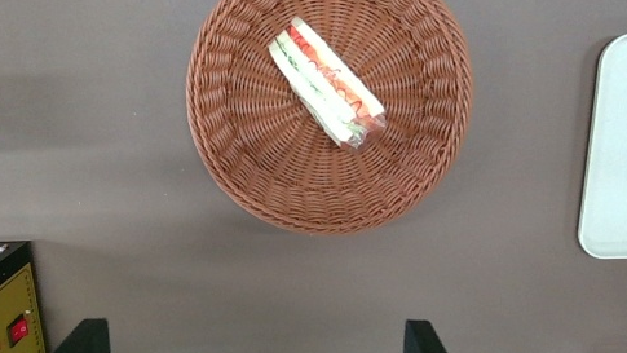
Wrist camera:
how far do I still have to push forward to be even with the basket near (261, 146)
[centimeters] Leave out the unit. 40.9
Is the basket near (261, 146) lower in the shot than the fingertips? no
